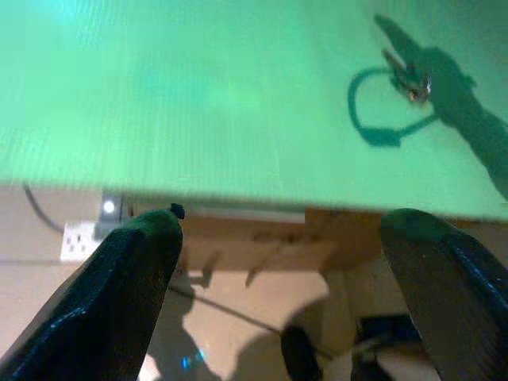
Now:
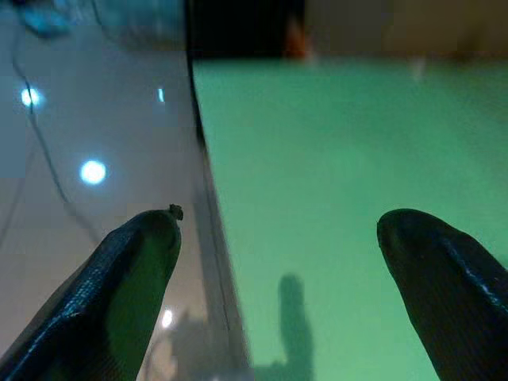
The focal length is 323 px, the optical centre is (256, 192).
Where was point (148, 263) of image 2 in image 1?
on the gripper
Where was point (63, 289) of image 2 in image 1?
on the gripper
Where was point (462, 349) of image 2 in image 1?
on the gripper
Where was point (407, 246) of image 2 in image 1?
on the gripper
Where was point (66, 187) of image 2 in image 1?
out of view
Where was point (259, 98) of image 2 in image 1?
out of view
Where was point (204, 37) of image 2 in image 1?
out of view
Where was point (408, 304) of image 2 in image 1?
on the gripper
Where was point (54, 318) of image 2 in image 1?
on the gripper
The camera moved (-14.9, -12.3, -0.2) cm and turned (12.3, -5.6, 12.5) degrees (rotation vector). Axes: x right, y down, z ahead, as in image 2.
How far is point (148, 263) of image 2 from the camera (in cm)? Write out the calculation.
Same point in image 1: it moves with the camera, so can't triangulate
Depth by eye ≈ 7.8 cm
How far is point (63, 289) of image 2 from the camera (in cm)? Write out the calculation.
Same point in image 1: it moves with the camera, so can't triangulate
Depth by eye ≈ 6.3 cm
